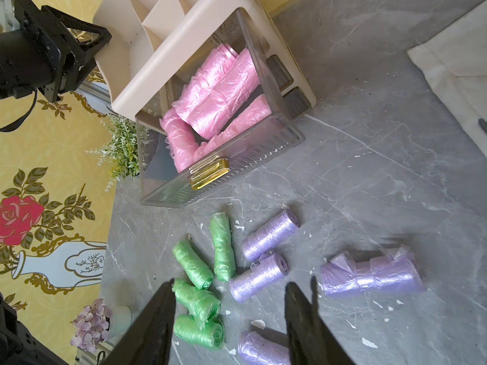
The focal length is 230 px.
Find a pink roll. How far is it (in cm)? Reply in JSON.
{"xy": [220, 61], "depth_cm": 25.9}
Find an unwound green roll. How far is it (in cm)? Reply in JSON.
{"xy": [200, 274], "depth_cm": 42.0}
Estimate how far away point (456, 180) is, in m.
0.26
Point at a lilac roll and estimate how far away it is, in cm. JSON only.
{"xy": [388, 274], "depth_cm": 25.4}
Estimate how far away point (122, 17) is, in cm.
33.1
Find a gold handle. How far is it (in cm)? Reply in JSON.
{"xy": [217, 168], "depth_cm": 21.9}
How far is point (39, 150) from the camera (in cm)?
67.6
